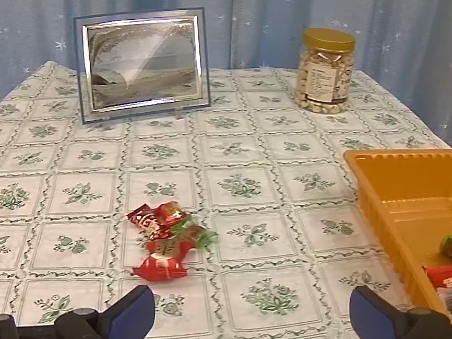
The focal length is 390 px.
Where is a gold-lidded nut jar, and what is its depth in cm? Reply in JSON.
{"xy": [322, 84], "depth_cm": 65.1}
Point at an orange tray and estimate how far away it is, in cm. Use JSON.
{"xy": [418, 198], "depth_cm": 50.0}
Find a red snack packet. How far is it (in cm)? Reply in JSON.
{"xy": [444, 276], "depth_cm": 36.9}
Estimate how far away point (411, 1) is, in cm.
89.7
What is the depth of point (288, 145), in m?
0.581
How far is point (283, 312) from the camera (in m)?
0.349
